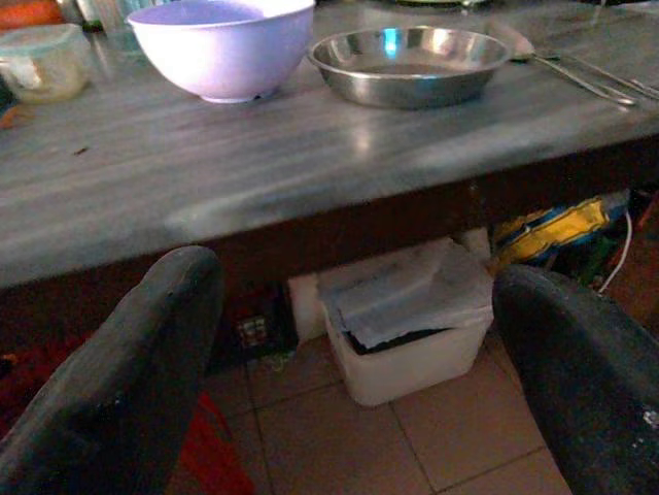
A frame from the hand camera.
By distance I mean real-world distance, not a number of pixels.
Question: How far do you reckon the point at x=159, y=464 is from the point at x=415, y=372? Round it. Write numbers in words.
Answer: Eighty-one centimetres.

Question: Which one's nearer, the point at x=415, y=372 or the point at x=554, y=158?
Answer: The point at x=554, y=158.

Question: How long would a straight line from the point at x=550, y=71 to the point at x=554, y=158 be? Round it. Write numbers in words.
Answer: Fifteen centimetres.

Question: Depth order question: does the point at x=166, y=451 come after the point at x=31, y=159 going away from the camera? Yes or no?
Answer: No.

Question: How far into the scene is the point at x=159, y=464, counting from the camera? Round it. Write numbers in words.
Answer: Seven centimetres.

